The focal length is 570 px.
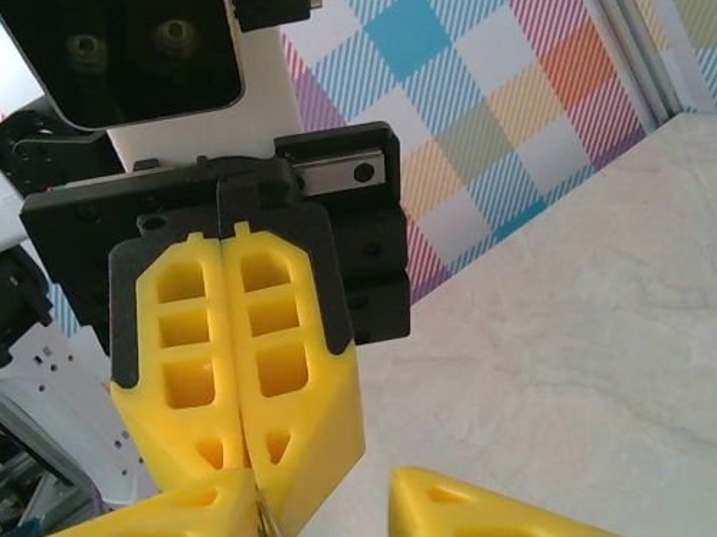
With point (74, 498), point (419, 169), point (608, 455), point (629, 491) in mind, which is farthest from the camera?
point (74, 498)

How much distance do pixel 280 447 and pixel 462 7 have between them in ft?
2.518

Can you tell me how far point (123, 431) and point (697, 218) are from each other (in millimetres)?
602

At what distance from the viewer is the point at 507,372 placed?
58.6 cm

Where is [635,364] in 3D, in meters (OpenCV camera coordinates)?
(0.236, 0.083, 0.500)

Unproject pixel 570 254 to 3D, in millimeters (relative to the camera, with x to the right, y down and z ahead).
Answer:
(248, -16, 687)

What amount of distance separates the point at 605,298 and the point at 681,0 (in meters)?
0.385

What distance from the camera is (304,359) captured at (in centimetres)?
11.6

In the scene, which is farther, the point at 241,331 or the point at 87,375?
the point at 87,375

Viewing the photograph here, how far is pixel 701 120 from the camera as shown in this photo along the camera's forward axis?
2.459ft

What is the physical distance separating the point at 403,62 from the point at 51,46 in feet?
2.309

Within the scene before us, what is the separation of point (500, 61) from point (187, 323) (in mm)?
767

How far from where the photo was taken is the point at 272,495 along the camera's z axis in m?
0.099

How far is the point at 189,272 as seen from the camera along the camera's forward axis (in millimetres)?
126

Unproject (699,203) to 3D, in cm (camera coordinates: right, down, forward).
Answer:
(35.7, -6.8, 62.3)

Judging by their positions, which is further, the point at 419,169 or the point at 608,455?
the point at 419,169

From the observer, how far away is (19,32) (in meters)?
0.108

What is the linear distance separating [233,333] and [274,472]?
3.0 cm

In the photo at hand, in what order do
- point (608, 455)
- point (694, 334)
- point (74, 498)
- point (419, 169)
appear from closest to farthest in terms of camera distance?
point (608, 455)
point (694, 334)
point (419, 169)
point (74, 498)

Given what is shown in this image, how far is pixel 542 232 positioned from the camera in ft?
2.491

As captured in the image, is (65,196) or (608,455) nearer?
(65,196)

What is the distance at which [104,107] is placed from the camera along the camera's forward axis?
12.6 centimetres

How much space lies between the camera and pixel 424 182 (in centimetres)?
82.4
